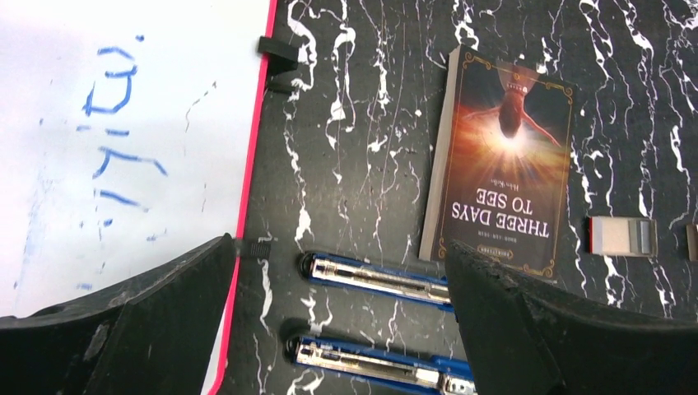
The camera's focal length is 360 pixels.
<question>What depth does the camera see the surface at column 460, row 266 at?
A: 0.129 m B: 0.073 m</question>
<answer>A</answer>
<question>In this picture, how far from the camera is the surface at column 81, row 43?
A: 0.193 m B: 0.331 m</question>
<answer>A</answer>
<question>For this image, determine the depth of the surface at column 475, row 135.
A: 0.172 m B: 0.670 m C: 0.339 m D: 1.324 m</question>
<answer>C</answer>
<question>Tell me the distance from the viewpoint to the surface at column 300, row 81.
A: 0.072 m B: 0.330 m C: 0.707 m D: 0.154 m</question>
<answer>B</answer>
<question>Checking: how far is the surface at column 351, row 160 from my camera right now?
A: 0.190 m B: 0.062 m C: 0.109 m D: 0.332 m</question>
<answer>D</answer>
